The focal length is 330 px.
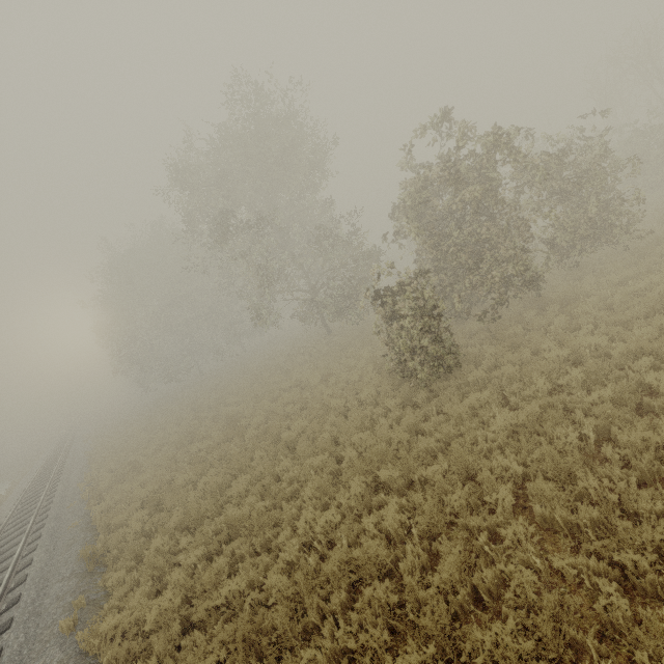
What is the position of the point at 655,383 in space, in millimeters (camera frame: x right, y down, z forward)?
(5894, 937, 6055)

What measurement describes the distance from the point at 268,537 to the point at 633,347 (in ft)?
29.6

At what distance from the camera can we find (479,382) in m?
9.34

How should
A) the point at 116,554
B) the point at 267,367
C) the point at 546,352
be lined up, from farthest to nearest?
1. the point at 267,367
2. the point at 116,554
3. the point at 546,352

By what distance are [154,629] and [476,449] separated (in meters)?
7.36

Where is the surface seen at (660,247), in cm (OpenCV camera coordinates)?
(1173, -302, 1186)

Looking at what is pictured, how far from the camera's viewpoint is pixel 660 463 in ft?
16.9

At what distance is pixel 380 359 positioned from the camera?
14.7 metres

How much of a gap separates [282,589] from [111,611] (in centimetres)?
487

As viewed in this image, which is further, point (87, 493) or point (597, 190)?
point (87, 493)

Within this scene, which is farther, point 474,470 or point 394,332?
point 394,332

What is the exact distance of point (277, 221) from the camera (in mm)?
18266

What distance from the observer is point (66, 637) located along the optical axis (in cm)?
693

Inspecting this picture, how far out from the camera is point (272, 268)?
20.3 meters

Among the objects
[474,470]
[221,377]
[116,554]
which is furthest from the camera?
[221,377]

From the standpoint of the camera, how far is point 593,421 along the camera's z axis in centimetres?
611

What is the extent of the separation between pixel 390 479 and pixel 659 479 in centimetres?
433

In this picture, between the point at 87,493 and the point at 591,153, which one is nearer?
the point at 591,153

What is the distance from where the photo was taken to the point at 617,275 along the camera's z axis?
11.1 m

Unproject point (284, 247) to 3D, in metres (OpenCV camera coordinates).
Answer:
(-3.35, -6.01, 23.59)

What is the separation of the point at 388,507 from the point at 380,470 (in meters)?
0.89

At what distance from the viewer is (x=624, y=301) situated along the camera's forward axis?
9.84 m
